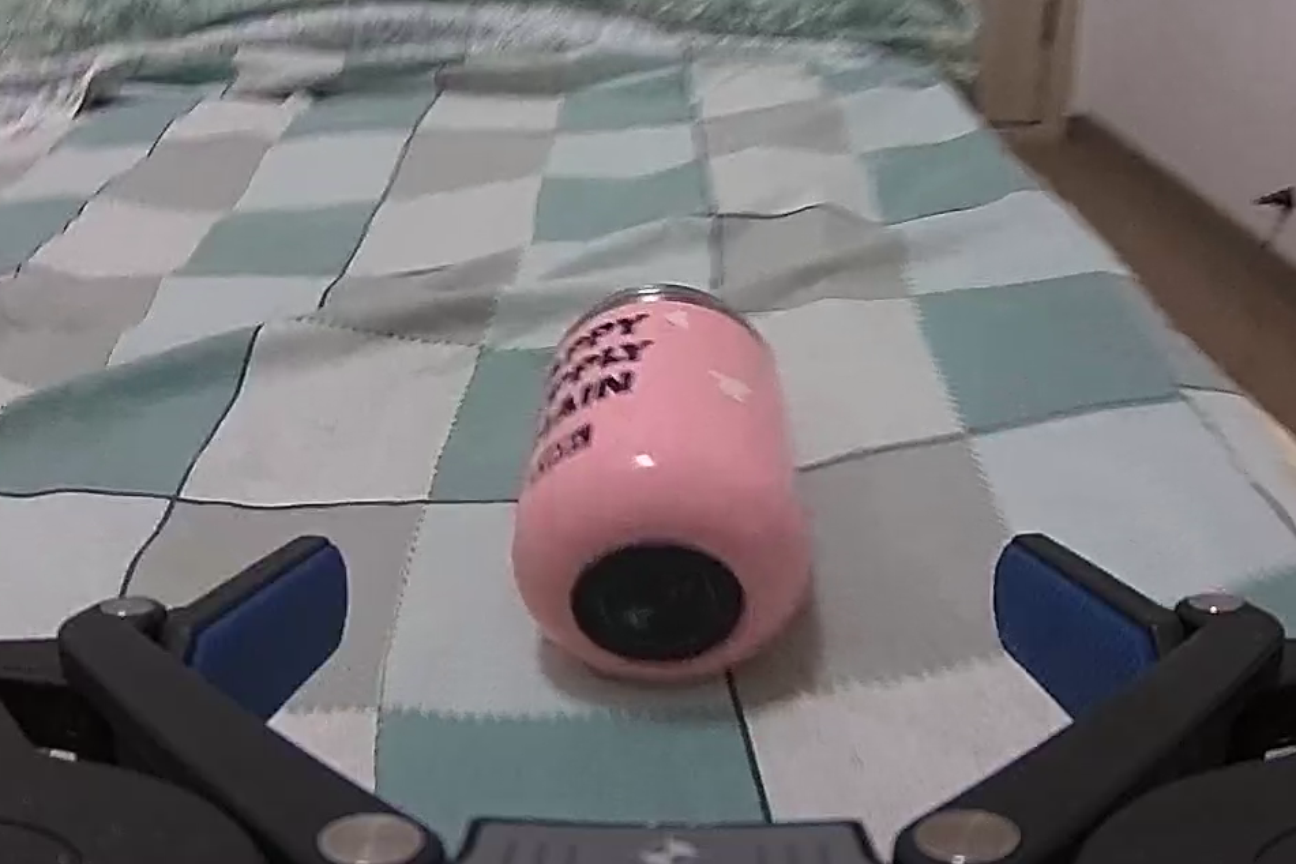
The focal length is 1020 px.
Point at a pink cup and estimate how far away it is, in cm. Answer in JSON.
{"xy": [658, 483], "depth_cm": 24.6}
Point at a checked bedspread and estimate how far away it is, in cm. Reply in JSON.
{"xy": [352, 258], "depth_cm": 51.4}
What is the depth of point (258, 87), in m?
0.741
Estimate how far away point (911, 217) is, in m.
0.511
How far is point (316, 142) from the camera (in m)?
0.651
